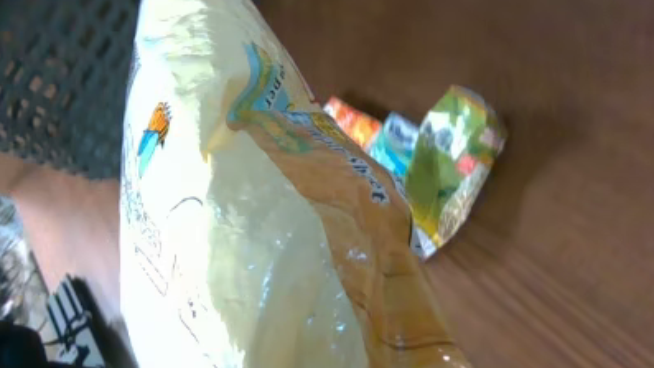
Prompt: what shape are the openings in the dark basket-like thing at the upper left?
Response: small and roughly oval

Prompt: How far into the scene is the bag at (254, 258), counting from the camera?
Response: 7.8 centimetres

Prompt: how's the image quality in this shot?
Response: it's fairly blurry, with bright glare on the shiny packaging.

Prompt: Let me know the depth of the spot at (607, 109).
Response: 41.8 centimetres

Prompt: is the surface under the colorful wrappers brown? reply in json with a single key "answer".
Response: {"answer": "yes"}

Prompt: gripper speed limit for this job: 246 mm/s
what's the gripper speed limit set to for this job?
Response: the gripper speed limit is 246 mm/s.

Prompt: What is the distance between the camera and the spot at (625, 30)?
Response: 43.6 centimetres

